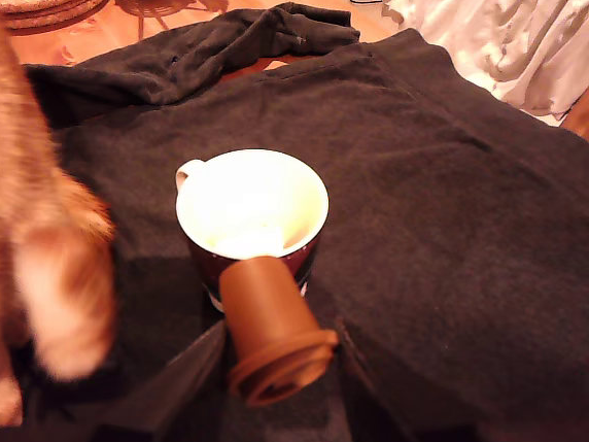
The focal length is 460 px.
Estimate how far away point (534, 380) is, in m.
0.266
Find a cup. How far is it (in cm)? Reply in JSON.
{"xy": [250, 208], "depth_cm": 29.3}
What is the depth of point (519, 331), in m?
0.284
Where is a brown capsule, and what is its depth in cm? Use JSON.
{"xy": [274, 335], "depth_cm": 11.2}
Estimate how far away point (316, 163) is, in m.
0.375
